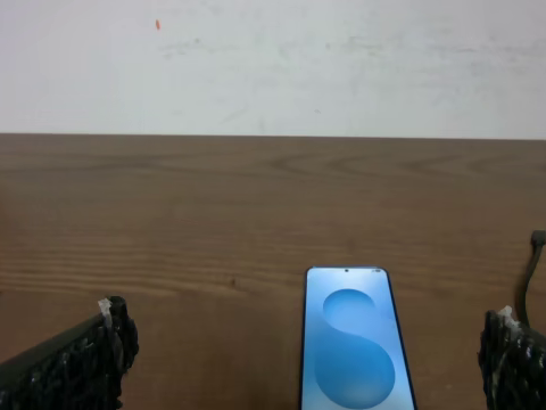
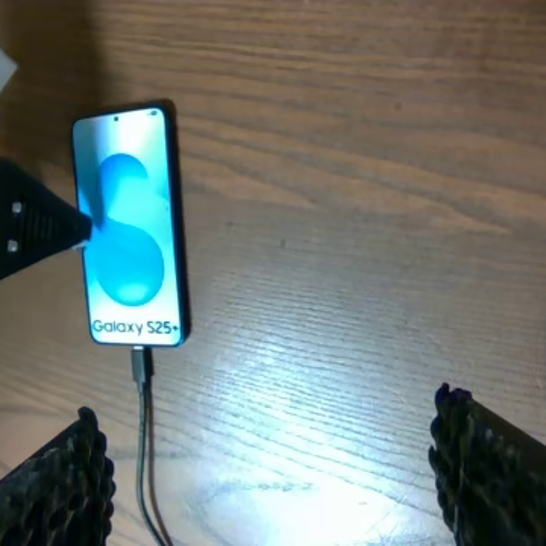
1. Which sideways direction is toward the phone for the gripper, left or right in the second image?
left
